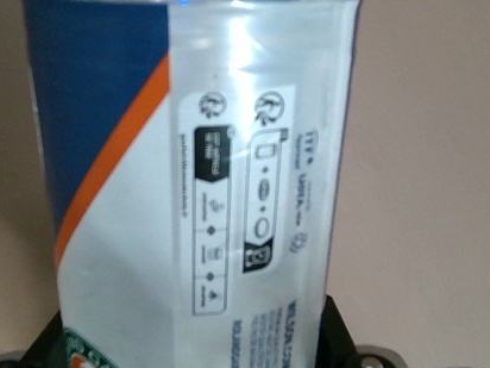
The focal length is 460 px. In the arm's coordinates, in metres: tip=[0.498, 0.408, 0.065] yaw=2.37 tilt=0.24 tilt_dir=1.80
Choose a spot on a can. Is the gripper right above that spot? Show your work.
Can: at (192, 80)
Where the gripper would land: (180, 237)
Error right in the image ≈ -0.009 m, after correcting for the viewing angle (in raw pixels, the point is right of the landing spot)
Error up in the image ≈ 0.089 m
Image right, in the arm's axes = (cos(yaw), sin(yaw)) = (cos(2.37), sin(2.37)) = (-0.717, 0.697)
Image up, in the arm's axes = (-sin(yaw), cos(yaw)) = (-0.697, -0.717)
Move = error right × image right + error up × image up = -0.009 × (-0.717, 0.697) + 0.089 × (-0.697, -0.717) = (-0.056, -0.070) m
New position = tip + move = (0.498, 0.408) + (-0.056, -0.070) = (0.442, 0.338) m
Distance to move = √((-0.056)² + (-0.070)²) = 0.090 m
Lined up (within 0.02 m)? 0.090 ≥ 0.02, so no
